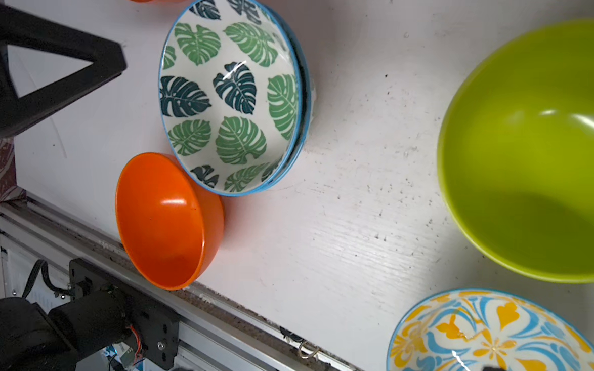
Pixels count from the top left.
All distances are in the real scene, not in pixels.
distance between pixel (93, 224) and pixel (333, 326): 34cm
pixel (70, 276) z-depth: 48cm
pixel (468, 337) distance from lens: 22cm
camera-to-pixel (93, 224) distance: 46cm
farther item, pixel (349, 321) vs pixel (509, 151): Pixel (349, 321)
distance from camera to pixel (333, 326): 29cm
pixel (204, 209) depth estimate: 28cm
